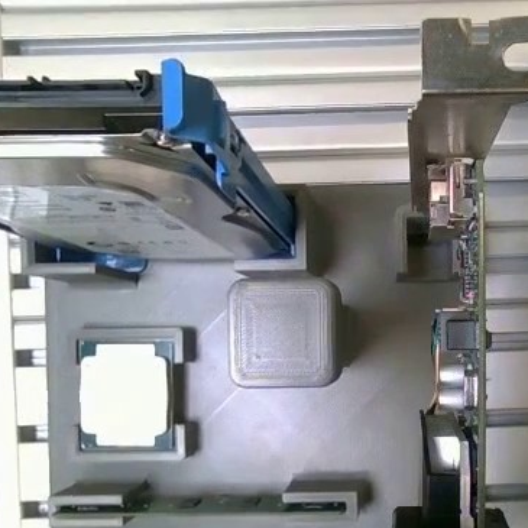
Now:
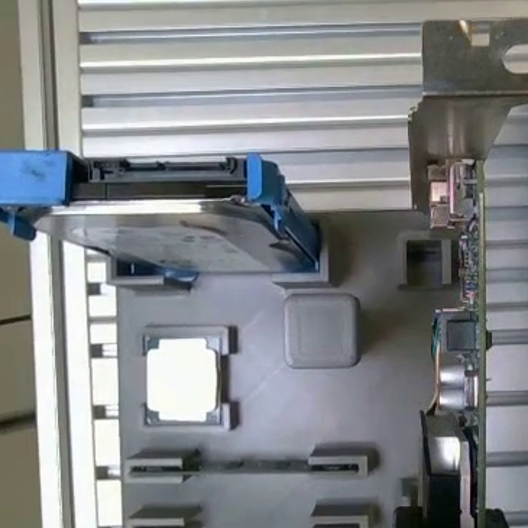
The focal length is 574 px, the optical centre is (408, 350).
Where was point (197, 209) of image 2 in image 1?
[98, 151]
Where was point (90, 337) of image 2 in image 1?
[14, 341]
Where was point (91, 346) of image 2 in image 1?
[17, 352]
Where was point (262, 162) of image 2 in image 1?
[185, 74]
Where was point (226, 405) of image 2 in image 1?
[180, 427]
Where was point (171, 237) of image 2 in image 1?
[82, 204]
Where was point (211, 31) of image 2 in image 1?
out of view
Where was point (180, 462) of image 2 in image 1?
[120, 499]
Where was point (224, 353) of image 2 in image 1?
[178, 361]
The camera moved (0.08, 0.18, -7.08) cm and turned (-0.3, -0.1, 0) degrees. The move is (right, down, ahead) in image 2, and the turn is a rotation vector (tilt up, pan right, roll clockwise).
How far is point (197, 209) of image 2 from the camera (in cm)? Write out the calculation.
Match in image 1: (98, 151)
Lens distortion: small
Corrected for the turn = (98, 151) rotated by (0.3, 0.1, 0) degrees = (99, 148)
Parallax in x = 99 - 197 = -98 px
Pixels from centre = 99 - 408 = -309 px
Depth = (focal length * move right - pixels from centre * move ahead) / parallax = (574 * 0.08 - (-309) * (-7.08)) / (-98) = (45.92 - 2187.72) / (-98) = -2141.8 / (-98) = 21.9 cm
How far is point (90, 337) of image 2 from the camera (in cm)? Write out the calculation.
Match in image 1: (14, 341)
Lens distortion: too large to triangulate
Estimated depth ~ 36.4 cm
